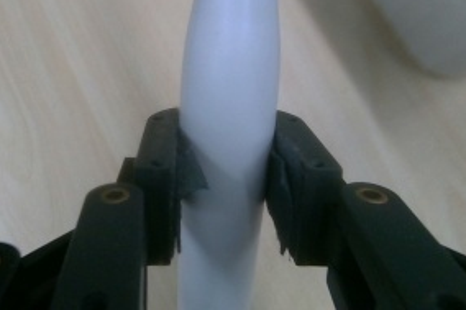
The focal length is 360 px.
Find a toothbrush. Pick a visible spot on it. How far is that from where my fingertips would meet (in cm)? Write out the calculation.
Where the fingertips would meet: pixel (216, 133), depth ≈ 11.2 cm
Toothbrush: pixel (233, 40), depth ≈ 7.9 cm
Ahead = object depth − fingertip depth = 7.9 − 11.2 = -3.3 cm
Right of the fingertips ≈ 0.1 cm
Down from the fingertips ≈ -2.3 cm
Total distance = √(ahead² + right² + down²) = √((-3.3)² + 0.1² + (-2.3)²) = 4.0 cm
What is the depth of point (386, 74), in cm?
19.3
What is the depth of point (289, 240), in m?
0.079
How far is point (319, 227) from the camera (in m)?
0.075
